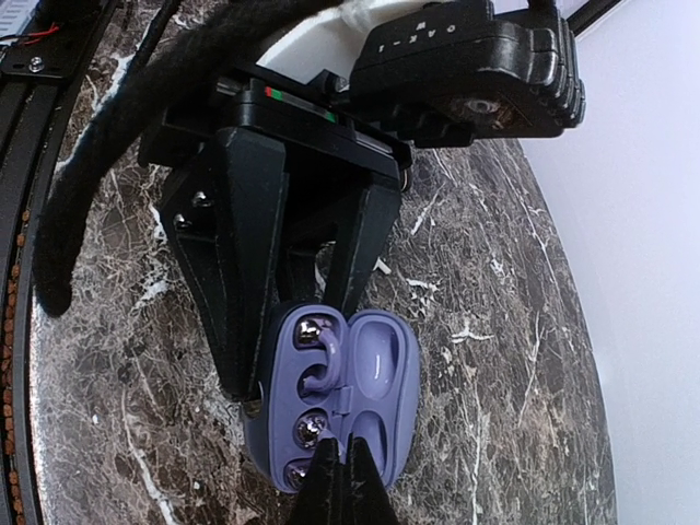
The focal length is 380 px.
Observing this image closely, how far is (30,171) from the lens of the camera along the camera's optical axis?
19.5 cm

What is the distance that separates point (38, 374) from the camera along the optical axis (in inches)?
6.35

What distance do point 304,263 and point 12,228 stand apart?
198 millimetres

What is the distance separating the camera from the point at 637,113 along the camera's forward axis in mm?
471

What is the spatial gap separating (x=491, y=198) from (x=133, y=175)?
0.443m

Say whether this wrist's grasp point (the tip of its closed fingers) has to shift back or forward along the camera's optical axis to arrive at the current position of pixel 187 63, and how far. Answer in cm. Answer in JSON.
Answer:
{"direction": "back", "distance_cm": 5.0}

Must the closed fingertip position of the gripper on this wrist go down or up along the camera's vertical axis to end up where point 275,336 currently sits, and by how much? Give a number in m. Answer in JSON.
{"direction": "up", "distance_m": 0.031}

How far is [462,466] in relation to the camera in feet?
0.954

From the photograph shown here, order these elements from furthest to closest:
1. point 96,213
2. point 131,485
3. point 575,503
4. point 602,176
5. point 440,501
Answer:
point 602,176 > point 575,503 > point 440,501 > point 96,213 > point 131,485

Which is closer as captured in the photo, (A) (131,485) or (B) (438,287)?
(A) (131,485)

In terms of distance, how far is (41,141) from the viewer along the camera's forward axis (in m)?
0.206

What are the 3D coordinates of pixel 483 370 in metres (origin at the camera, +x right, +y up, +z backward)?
(0.147, -0.108, -0.352)

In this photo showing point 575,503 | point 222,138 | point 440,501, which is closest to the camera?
point 222,138

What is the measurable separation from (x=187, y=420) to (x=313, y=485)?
16.4 centimetres

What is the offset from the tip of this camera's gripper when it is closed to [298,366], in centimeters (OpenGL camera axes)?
(-1.2, 2.2, -1.2)

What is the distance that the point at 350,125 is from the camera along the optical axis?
128 mm

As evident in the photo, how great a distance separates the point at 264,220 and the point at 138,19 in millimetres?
357

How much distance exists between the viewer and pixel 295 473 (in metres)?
0.104

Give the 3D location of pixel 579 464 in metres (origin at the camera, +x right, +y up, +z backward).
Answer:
(0.328, -0.275, -0.390)

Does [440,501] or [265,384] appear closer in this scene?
[265,384]

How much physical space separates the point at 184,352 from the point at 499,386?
30.7cm

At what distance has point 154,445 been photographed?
0.184 m

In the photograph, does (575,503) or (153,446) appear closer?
(153,446)

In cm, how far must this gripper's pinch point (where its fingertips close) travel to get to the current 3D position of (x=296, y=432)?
1.8

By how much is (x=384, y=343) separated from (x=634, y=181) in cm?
63.0

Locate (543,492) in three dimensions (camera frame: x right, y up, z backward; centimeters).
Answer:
(23.5, -26.5, -33.3)

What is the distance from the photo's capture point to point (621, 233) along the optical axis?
1.664 feet
